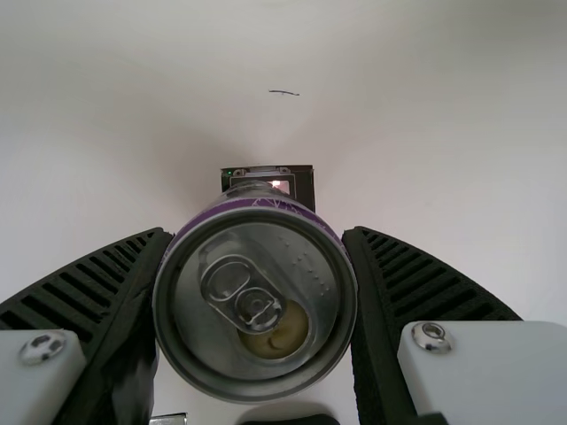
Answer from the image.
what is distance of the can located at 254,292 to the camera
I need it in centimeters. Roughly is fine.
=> The camera is 9 centimeters from the can located at 254,292.
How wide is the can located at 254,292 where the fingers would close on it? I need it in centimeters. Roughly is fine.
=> roughly 6 centimeters
